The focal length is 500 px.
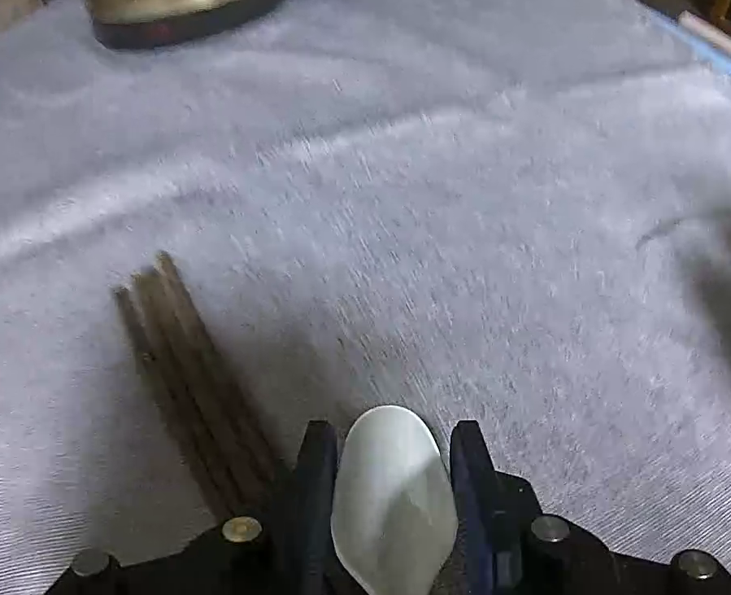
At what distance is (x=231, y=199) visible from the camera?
208 millimetres

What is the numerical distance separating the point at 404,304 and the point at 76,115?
0.230 m

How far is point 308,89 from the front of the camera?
0.256 meters

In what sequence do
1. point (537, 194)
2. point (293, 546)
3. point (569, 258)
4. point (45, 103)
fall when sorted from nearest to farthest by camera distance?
point (293, 546), point (569, 258), point (537, 194), point (45, 103)

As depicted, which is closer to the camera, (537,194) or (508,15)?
(537,194)

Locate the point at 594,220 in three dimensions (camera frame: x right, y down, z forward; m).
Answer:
(0.103, -0.035, 0.207)

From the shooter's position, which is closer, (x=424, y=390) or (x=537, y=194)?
(x=424, y=390)

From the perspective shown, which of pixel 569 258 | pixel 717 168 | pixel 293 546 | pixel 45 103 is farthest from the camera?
pixel 45 103

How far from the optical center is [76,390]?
6.19 inches

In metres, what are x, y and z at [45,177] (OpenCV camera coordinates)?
(-0.170, -0.064, 0.220)

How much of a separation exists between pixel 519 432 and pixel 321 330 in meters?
0.076

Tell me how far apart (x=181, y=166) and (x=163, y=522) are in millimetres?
159

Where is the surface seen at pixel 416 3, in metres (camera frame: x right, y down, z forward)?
(0.037, -0.223, 0.331)

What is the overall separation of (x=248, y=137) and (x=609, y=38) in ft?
0.960

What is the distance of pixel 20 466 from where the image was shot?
0.458 ft

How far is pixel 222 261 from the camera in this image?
0.189 m

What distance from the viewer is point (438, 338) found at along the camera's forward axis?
0.566ft

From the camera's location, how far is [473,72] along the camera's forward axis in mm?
272

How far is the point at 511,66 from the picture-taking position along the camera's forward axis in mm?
279

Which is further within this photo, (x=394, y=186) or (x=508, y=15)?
(x=508, y=15)

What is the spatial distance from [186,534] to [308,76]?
0.237m

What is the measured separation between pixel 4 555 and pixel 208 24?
0.315m

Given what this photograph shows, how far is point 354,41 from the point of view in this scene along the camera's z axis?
11.38 inches
